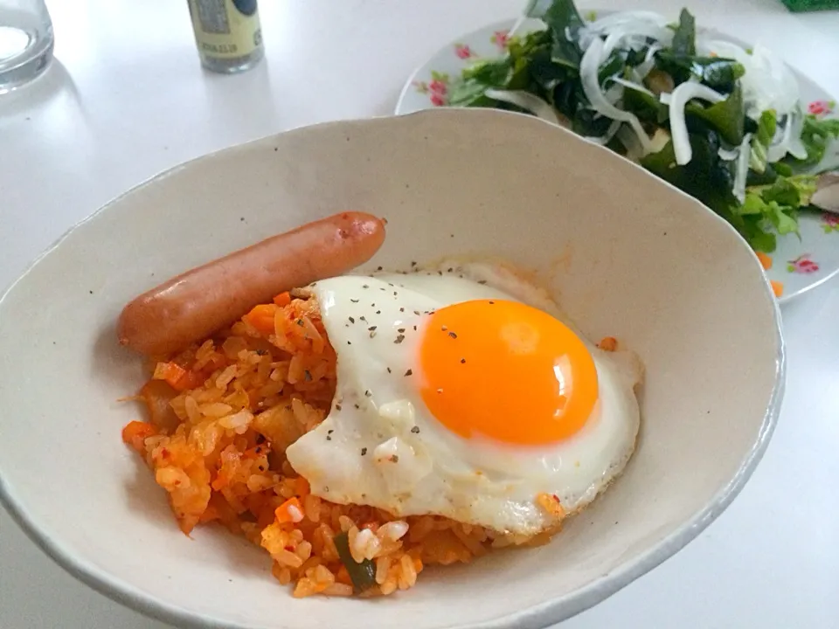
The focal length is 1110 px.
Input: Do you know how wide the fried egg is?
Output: 8.2 centimeters
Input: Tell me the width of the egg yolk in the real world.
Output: 5.0 centimeters
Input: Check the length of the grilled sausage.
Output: 8.3 centimeters
